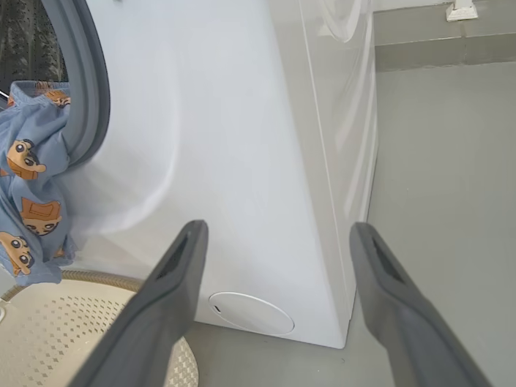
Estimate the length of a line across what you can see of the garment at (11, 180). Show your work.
Real size ≈ 16.6 cm
Endpoints: (9, 105), (15, 283)
Size in pixels = √((15 - 9)² + (283 - 105)²) = 178 px
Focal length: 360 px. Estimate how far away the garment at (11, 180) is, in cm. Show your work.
Distance from the camera = focal length · real size / size in pixels = 360 · 16.6 / 178 = 33.6 cm
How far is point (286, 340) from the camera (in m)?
0.46
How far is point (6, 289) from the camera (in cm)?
65.5
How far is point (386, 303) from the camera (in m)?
0.08
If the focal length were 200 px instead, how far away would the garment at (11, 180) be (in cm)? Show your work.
Distance from the camera = focal length · real size / size in pixels = 200 · 16.6 / 178 = 18.7 cm
